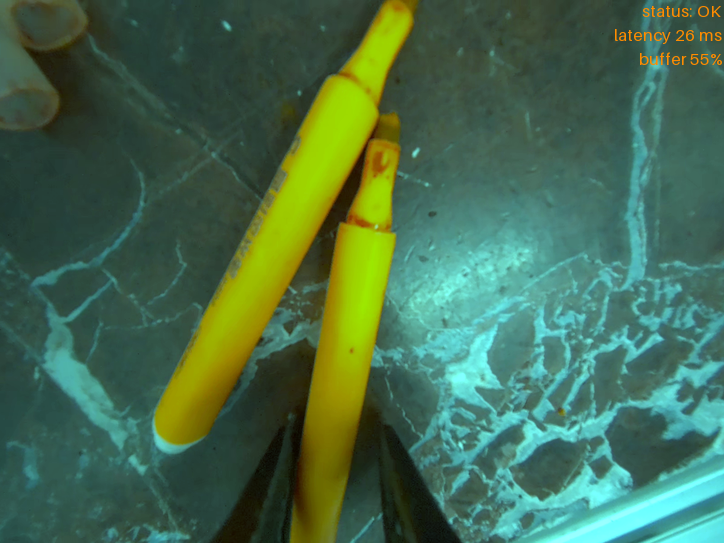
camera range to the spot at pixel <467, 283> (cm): 9
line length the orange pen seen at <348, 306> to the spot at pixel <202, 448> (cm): 7
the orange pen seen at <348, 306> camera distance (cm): 7
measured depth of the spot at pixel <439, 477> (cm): 11
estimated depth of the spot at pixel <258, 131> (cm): 8
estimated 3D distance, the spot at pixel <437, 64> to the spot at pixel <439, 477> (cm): 12
